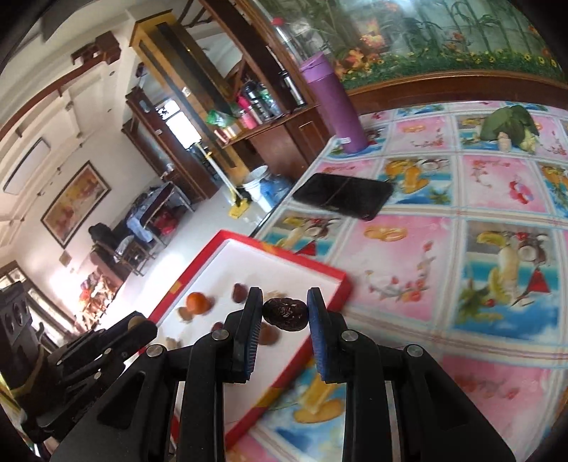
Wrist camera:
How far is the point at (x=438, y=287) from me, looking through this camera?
Close to 16.1 cm.

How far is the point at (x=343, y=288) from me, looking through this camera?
Close to 19.8 cm.

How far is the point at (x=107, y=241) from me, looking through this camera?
Close to 292.0 cm.

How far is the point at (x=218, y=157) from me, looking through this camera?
Close to 223.1 cm.

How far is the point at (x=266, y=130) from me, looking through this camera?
Close to 144.6 cm.

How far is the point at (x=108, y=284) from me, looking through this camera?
Close to 313.1 cm.

